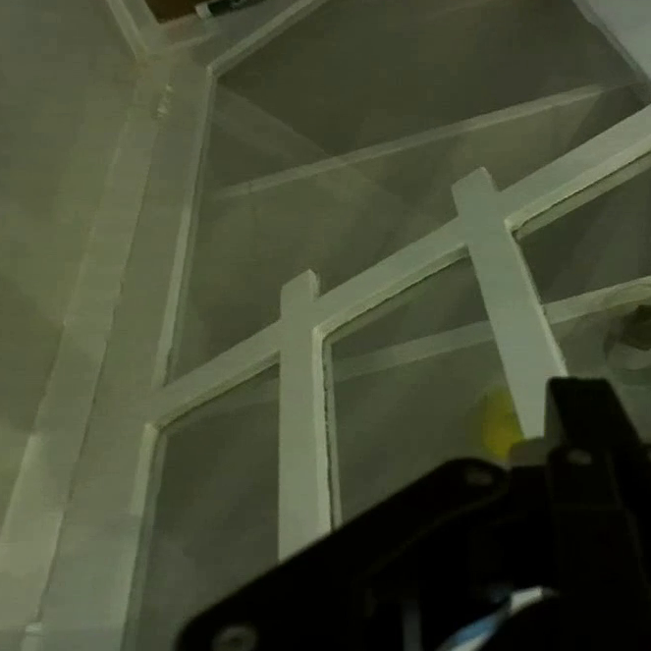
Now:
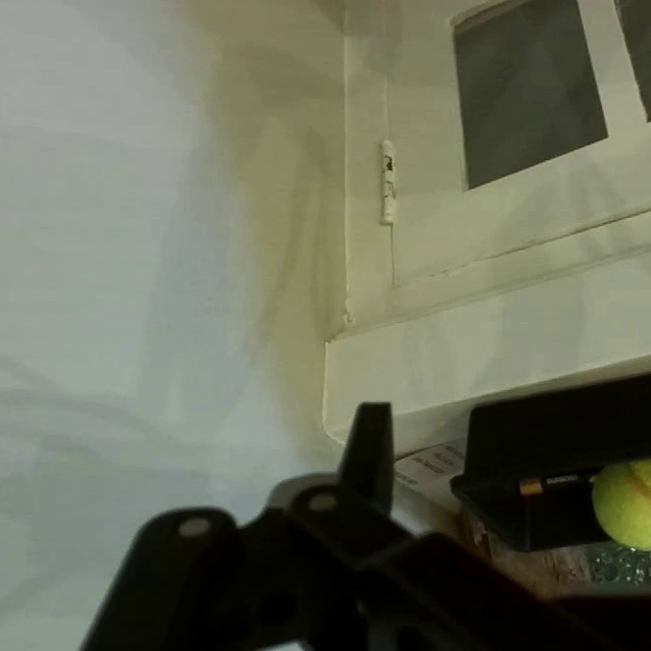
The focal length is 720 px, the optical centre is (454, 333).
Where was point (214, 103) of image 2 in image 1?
out of view
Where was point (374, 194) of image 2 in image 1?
out of view
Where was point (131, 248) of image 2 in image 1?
out of view
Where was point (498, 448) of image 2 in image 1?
out of view
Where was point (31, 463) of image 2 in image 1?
out of view
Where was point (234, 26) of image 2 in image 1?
out of view
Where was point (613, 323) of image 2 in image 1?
out of view
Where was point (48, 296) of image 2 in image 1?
out of view
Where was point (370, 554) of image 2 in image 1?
on the gripper
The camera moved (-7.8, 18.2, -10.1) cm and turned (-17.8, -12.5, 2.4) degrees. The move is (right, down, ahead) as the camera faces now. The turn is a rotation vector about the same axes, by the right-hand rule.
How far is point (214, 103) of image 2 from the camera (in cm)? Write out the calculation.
In image 1: out of view, so can't triangulate
Depth ≈ 41.5 cm
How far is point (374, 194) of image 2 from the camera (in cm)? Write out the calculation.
In image 1: out of view, so can't triangulate
Depth ≈ 53.2 cm
